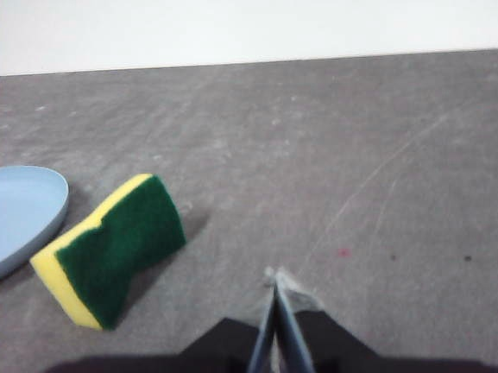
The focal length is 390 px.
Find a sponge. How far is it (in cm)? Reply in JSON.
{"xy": [88, 267], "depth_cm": 24.5}
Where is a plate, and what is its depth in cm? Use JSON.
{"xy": [30, 194], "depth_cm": 40.7}
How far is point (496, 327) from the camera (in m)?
0.242
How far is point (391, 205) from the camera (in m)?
0.349
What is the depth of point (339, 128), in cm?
48.4
